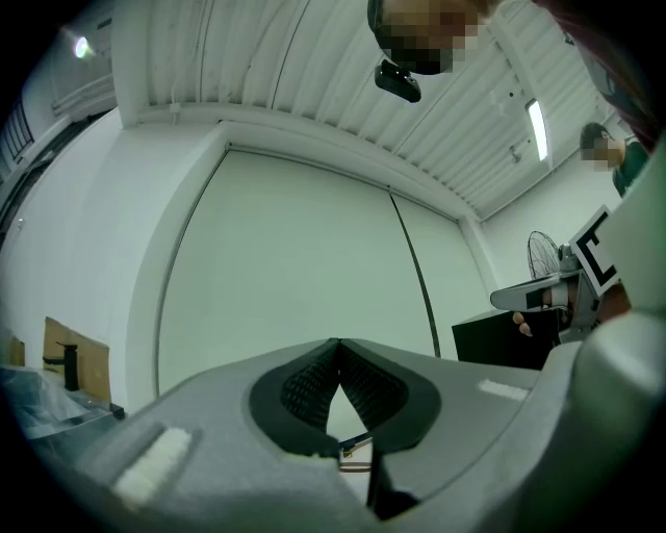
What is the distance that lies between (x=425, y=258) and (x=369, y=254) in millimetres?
734

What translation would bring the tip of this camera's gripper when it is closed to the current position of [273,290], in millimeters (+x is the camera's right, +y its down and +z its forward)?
(-337, 80, 664)

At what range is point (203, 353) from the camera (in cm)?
51.5

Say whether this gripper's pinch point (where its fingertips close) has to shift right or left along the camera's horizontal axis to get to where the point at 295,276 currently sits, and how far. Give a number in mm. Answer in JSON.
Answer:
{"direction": "left", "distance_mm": 241}

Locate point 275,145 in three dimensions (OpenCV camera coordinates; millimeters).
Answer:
(-565, -1109, 1183)

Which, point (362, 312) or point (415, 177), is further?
point (415, 177)

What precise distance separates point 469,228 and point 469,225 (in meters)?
0.067

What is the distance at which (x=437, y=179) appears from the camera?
2090mm

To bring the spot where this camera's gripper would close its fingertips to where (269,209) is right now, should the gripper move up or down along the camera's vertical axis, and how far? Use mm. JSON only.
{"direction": "up", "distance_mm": 425}

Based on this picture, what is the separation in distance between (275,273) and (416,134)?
2.163 meters

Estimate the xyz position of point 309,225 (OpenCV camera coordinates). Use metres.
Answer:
(-0.186, -0.275, 1.050)

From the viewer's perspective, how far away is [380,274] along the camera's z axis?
44.69 inches

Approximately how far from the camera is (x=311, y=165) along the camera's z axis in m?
1.365

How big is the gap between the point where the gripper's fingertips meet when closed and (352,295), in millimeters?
864

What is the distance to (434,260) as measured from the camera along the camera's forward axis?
1.567 meters

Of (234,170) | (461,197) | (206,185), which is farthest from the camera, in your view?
(461,197)

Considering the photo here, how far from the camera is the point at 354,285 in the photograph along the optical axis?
0.994m

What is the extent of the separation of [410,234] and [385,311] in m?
0.960

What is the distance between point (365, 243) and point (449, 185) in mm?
2326

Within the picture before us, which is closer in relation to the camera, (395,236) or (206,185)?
(206,185)

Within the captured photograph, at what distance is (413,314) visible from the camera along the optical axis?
3.639 ft

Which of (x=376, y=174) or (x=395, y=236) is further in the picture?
(x=376, y=174)

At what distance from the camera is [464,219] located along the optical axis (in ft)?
8.171

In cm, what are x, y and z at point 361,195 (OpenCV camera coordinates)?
(25.0, -70.4, 148.2)

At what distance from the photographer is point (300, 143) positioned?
4.010 ft

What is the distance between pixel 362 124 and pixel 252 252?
1718 mm

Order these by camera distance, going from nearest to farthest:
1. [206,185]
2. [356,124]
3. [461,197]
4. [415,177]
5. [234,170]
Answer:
[206,185], [234,170], [356,124], [415,177], [461,197]
